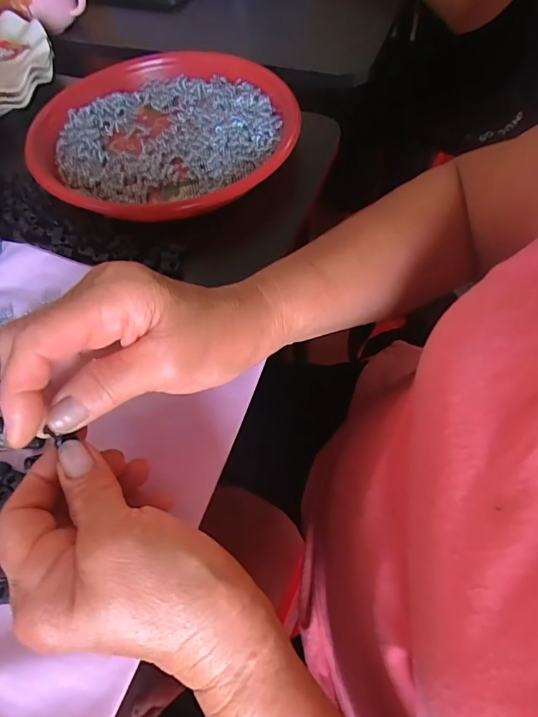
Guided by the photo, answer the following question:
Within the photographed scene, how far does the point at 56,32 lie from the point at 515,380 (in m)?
0.66

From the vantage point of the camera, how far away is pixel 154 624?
17.7cm

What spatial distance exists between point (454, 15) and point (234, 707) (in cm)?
67.2

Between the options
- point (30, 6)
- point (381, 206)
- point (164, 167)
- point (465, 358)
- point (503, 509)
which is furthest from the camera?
point (30, 6)

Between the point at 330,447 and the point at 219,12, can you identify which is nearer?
the point at 330,447

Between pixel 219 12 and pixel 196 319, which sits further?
pixel 219 12

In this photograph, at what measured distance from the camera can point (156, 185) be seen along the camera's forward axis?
385 mm

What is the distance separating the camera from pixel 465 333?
23.9 cm

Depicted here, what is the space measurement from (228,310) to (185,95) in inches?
13.49

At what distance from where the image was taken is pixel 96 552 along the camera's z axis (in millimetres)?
177

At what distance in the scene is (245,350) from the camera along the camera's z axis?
0.24 meters

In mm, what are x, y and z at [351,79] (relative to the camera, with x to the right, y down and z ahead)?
(85, -290, 472)

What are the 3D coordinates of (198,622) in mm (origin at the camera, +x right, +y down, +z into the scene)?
(-28, 101, 182)

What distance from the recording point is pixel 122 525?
18.5 centimetres

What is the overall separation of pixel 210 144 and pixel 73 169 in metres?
0.12

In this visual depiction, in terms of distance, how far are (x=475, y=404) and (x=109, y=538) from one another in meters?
0.17

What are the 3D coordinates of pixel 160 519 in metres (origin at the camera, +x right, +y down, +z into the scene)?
(-0.046, 0.068, 0.197)

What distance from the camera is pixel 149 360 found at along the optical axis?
0.661 ft

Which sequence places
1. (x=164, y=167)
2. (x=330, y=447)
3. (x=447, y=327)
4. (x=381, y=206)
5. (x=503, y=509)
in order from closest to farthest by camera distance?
1. (x=503, y=509)
2. (x=447, y=327)
3. (x=381, y=206)
4. (x=164, y=167)
5. (x=330, y=447)

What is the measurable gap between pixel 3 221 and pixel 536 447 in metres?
0.41

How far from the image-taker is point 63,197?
1.153 ft

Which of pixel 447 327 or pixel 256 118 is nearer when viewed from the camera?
pixel 447 327

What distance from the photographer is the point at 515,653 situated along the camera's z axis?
0.17 meters
